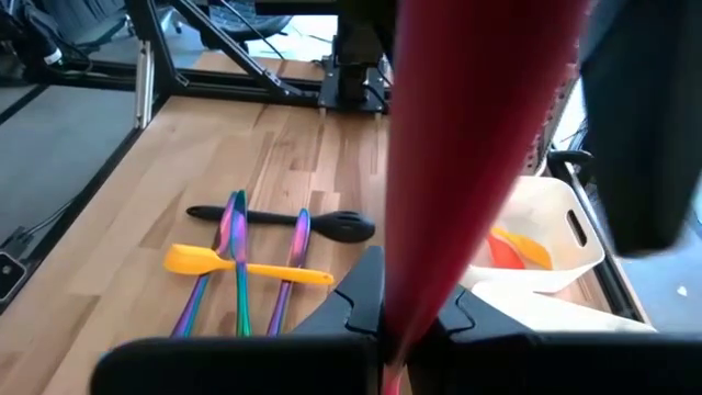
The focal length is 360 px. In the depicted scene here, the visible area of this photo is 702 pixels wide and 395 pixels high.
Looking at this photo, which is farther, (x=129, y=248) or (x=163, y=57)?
(x=163, y=57)

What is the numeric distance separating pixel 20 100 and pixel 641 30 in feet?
9.60

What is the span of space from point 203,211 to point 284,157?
16.6cm

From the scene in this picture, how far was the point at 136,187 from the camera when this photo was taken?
21.08 inches

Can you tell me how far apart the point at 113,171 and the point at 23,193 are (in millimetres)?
1544

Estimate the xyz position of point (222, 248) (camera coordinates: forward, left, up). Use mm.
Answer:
(461, 176, -67)

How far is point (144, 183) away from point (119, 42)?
2.89 metres

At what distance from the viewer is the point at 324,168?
59.2 centimetres

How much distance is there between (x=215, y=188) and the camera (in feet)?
1.79

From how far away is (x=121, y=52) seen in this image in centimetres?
261.8

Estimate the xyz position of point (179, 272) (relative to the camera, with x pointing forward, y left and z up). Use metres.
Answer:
(0.444, 0.224, -0.095)

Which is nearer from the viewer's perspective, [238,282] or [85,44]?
[238,282]

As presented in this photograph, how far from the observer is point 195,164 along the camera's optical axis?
579 mm

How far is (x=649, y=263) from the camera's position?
1.60 m

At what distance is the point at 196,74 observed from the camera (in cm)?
72.9

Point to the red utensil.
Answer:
[472, 143]

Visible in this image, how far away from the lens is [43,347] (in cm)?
37.4

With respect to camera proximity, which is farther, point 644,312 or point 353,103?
point 353,103
